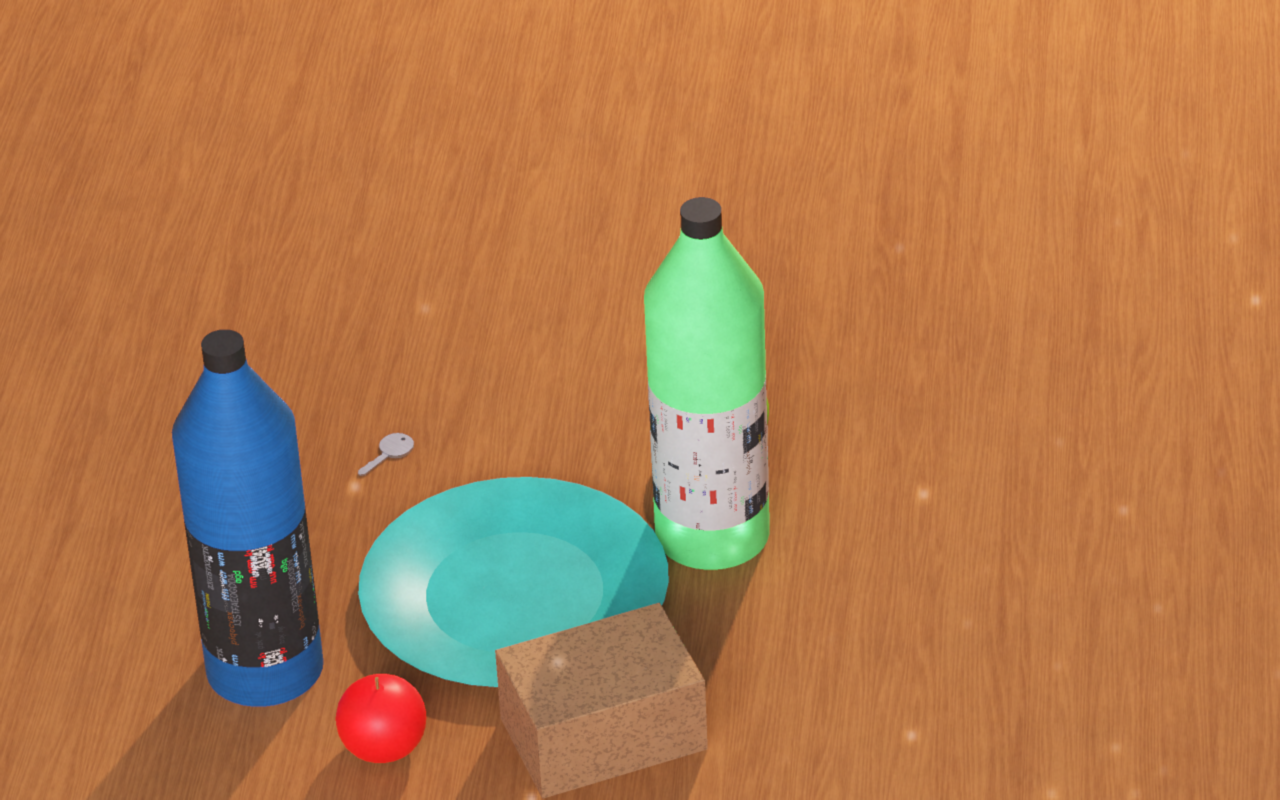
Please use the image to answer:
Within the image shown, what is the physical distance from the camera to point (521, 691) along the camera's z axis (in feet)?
9.904

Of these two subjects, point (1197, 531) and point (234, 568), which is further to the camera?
point (1197, 531)

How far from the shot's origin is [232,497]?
2986mm

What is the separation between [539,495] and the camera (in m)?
3.267

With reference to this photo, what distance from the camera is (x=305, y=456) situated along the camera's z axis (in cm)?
333.4

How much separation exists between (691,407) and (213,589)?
0.375m

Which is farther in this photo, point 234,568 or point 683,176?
point 683,176

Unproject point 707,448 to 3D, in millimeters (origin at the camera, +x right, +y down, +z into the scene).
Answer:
(50, 36, 3136)

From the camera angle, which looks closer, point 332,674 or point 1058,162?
point 332,674

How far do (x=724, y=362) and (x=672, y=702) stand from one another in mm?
255

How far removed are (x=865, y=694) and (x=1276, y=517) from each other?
0.370 metres

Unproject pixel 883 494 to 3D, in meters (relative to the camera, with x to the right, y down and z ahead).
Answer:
(0.189, 0.073, 3.273)

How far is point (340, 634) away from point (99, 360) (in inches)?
15.61

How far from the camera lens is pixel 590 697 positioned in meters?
3.011

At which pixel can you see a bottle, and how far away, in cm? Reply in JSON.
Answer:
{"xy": [247, 531], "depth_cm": 300.8}

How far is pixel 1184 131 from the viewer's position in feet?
11.867

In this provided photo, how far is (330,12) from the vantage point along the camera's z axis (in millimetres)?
3803

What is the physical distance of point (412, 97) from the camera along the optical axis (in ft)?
12.133
